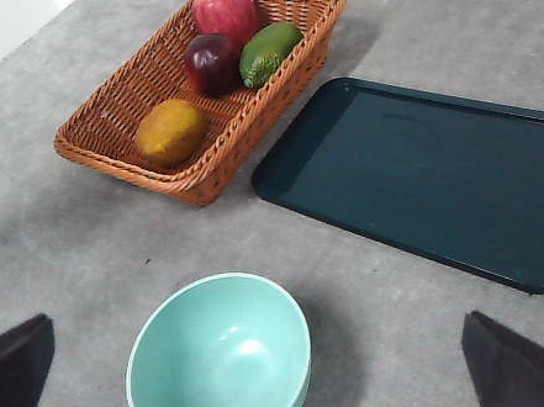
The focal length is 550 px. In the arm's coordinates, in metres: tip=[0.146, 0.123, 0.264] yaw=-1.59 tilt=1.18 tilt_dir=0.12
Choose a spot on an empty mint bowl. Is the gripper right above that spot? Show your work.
Empty mint bowl: pixel (218, 366)
Spot straight below the gripper: below the image
Gap right in the image ≈ -0.105 m
Gap up in the image ≈ 0.124 m
Image right, in the arm's axes = (cos(yaw), sin(yaw)) = (cos(-1.59), sin(-1.59)) = (-0.019, -1.000)
Image up, in the arm's axes = (-sin(yaw), cos(yaw)) = (1.000, -0.019)
Move = gap right × image right + gap up × image up = -0.105 × (-0.019, -1.000) + 0.124 × (1.000, -0.019) = (0.126, 0.103) m
New position = tip + move = (0.146, 0.123) + (0.126, 0.103) = (0.272, 0.226) m
Length of the move = √(0.126² + 0.103²) = 0.163 m
Lined up (within 0.02 m)? 0.163 ≥ 0.02, so no
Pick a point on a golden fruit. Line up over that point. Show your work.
Golden fruit: pixel (170, 131)
Spot straight below the gripper: below the image
Gap right in the image ≈ -0.142 m
Gap up in the image ≈ 0.336 m
Image right, in the arm's axes = (cos(yaw), sin(yaw)) = (cos(-1.59), sin(-1.59)) = (-0.019, -1.000)
Image up, in the arm's axes = (-sin(yaw), cos(yaw)) = (1.000, -0.019)
Move = gap right × image right + gap up × image up = -0.142 × (-0.019, -1.000) + 0.336 × (1.000, -0.019) = (0.339, 0.136) m
New position = tip + move = (0.146, 0.123) + (0.339, 0.136) = (0.485, 0.259) m
Length of the move = √(0.339² + 0.136²) = 0.365 m
Already lined up (within 0.02 m)? 0.365 ≥ 0.02, so no
